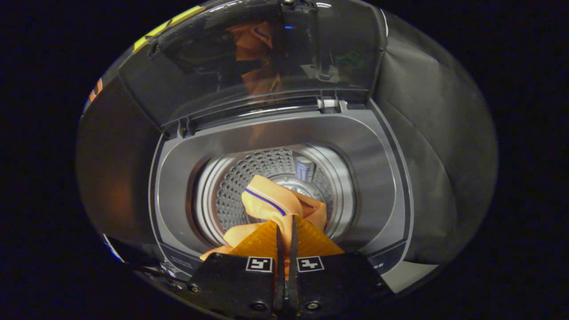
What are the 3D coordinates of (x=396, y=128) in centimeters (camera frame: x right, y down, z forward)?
(43.3, -15.4, 43.4)

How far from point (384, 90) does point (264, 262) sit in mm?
628

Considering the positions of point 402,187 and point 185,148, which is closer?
point 402,187

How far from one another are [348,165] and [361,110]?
110 mm

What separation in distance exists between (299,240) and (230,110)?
21.3 centimetres

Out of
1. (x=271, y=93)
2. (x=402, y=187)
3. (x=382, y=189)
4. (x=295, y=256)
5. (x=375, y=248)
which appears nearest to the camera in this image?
(x=295, y=256)

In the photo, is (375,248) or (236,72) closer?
(375,248)

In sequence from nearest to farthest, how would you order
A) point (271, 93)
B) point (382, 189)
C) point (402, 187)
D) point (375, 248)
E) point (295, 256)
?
1. point (295, 256)
2. point (375, 248)
3. point (402, 187)
4. point (382, 189)
5. point (271, 93)

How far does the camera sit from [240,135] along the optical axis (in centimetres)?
21.2

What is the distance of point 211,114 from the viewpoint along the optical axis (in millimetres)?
193

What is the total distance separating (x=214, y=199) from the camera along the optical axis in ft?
0.802

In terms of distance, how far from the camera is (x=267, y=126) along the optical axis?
0.668ft

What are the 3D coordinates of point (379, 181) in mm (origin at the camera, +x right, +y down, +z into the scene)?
(125, 31, 167)

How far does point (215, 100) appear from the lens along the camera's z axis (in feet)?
0.586

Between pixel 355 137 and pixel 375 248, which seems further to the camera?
pixel 355 137

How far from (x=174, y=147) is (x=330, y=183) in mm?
296

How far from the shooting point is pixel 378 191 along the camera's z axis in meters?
0.167

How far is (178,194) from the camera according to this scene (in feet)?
0.632

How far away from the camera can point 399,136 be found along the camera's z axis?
17.34 inches

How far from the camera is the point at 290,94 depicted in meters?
0.186

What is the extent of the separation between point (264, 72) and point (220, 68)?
0.208 ft

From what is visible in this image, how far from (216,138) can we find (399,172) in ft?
0.897

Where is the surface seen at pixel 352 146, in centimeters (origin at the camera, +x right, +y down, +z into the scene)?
(10.4, -3.0, 21.6)
